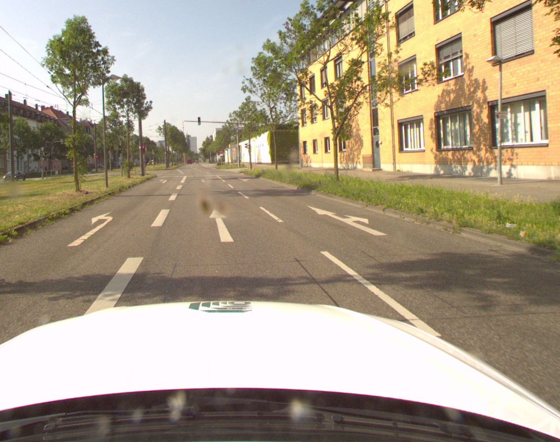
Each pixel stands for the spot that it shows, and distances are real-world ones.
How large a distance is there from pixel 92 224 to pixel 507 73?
56.1 ft

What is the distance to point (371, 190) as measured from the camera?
13198 millimetres

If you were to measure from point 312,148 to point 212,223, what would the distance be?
3496 centimetres

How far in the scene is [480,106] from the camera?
18.5m

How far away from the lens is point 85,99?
53.6 ft

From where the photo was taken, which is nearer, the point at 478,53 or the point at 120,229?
the point at 120,229

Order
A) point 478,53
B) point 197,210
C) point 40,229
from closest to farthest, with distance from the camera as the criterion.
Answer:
point 40,229 → point 197,210 → point 478,53

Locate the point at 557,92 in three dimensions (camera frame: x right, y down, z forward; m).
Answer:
(9.73, -4.68, 14.96)

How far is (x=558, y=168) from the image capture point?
15.5 m

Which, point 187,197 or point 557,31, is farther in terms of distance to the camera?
point 187,197

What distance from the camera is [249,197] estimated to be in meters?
14.9

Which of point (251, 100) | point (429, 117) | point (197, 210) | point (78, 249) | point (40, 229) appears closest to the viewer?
point (78, 249)

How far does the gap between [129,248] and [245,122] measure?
116ft

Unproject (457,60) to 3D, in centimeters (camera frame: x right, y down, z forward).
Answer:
(952, -876, 2167)

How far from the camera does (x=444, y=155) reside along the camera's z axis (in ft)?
70.1

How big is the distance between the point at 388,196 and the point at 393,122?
51.6 feet

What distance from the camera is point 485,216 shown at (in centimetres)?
813

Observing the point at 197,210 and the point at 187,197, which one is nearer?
the point at 197,210

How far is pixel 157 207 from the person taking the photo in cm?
1159

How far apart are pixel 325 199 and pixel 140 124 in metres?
24.8

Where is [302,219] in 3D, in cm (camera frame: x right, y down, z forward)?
(45, -5, 931)

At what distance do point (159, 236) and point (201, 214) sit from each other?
290 centimetres

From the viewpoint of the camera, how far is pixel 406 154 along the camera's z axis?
24782mm
